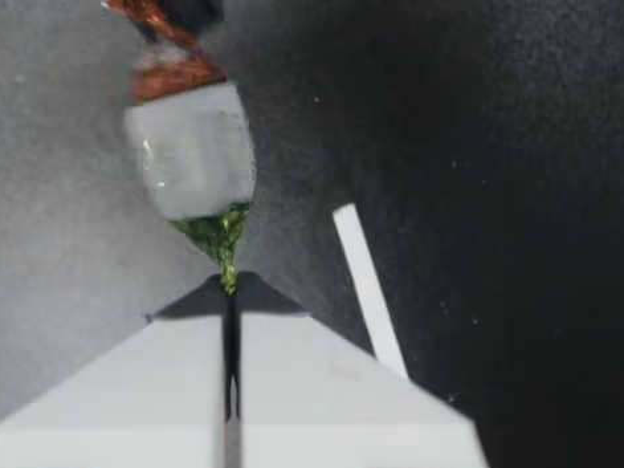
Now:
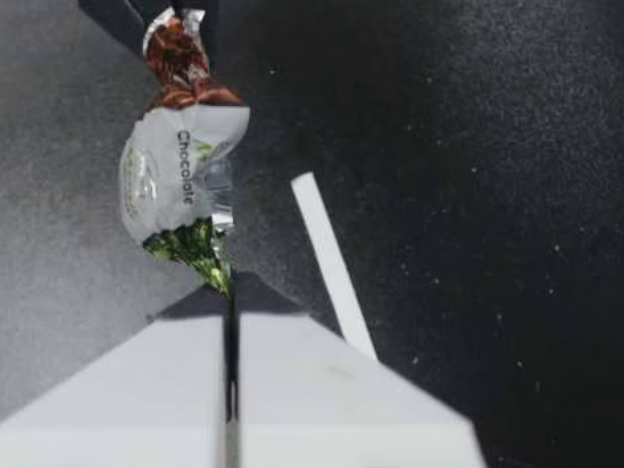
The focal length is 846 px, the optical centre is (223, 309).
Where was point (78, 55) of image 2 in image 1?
[119, 68]
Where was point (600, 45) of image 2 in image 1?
out of view
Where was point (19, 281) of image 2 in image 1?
[56, 296]
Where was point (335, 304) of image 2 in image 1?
[374, 340]
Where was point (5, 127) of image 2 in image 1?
[44, 139]
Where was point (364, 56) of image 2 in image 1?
[411, 88]
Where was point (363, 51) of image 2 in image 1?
[410, 83]
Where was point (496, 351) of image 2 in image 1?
[530, 395]
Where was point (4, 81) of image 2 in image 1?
[42, 91]
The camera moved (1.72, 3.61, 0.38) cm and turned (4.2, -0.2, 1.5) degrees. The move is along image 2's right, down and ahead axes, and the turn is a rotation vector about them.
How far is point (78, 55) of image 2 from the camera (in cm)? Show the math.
Same point in image 1: (119, 68)
Lens distortion: small
Without the rotation = (119, 68) rotated by (-4.2, 0.2, -1.5) degrees = (118, 137)
Parallax in y = 137 - 55 = 82 px
Pixels from centre = 137 - 309 = -172 px
Depth = (focal length × move down - pixels from centre × move ahead) / parallax = (846 × 3.61 - (-172) × 0.38) / 82 = (3054.06 - (-65.36)) / 82 = 3119.42 / 82 = 38.0 cm
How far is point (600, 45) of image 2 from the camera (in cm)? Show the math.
Same point in image 1: out of view, so can't triangulate
Depth ≈ 30.7 cm
